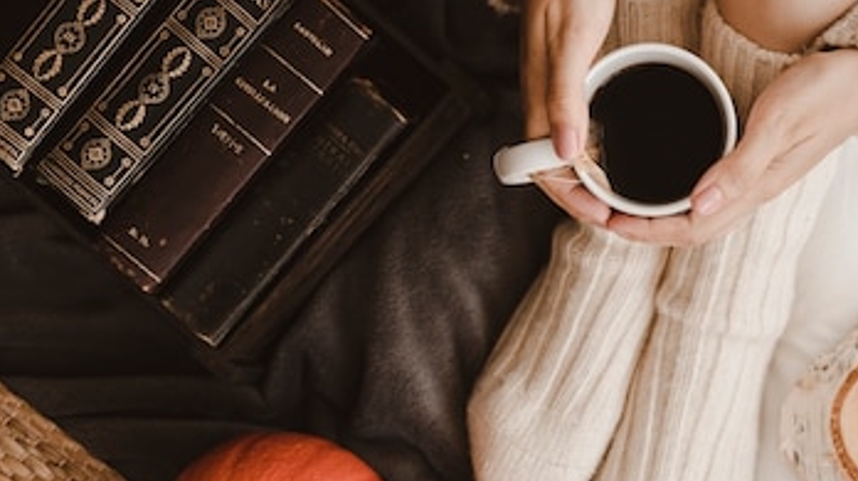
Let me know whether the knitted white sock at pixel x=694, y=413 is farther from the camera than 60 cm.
Yes.
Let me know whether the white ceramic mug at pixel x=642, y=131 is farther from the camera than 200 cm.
No.
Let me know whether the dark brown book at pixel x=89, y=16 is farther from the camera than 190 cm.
No.
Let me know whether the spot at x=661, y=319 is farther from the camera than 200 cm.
No.
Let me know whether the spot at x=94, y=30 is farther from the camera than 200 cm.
No.
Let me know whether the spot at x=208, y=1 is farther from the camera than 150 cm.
No.
